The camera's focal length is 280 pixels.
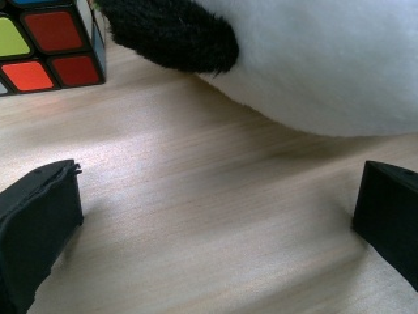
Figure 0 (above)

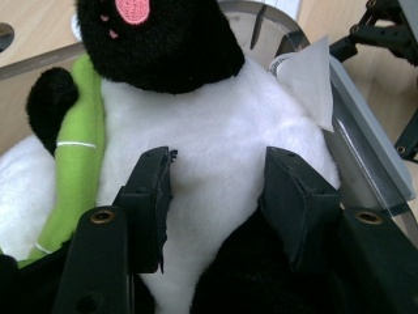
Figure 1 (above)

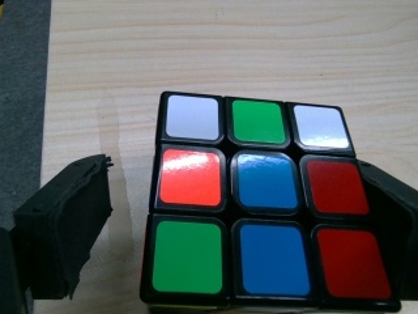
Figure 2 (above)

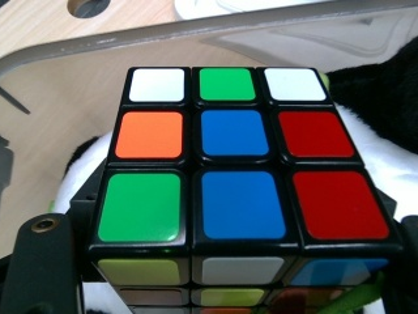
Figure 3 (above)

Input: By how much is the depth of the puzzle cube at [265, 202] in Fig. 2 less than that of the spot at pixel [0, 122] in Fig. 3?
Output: 5.8 centimetres
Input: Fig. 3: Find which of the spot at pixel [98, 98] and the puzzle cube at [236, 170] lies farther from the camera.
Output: the spot at pixel [98, 98]
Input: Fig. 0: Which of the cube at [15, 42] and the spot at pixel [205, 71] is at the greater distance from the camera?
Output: the cube at [15, 42]
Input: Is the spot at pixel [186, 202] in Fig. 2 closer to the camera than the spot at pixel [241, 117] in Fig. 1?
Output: yes
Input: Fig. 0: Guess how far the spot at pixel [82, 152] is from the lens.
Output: roughly 10.7 centimetres
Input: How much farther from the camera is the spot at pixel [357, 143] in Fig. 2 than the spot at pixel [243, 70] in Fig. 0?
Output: 9.3 centimetres
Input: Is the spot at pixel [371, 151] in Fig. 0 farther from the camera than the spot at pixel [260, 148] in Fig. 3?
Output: yes
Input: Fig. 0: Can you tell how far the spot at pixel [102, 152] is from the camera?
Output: roughly 10.7 centimetres
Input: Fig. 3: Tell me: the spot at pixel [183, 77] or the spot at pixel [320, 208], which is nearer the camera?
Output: the spot at pixel [320, 208]
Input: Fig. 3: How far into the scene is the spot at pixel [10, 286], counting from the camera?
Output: roughly 5.2 centimetres
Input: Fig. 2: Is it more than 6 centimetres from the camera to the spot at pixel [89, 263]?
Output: yes
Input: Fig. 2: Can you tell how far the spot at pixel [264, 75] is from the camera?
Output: roughly 17.6 centimetres
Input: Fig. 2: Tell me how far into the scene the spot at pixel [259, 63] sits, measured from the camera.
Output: roughly 18.1 centimetres
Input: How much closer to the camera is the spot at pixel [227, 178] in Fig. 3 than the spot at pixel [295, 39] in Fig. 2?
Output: 12.6 centimetres
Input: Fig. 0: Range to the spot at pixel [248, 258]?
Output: roughly 9.4 centimetres
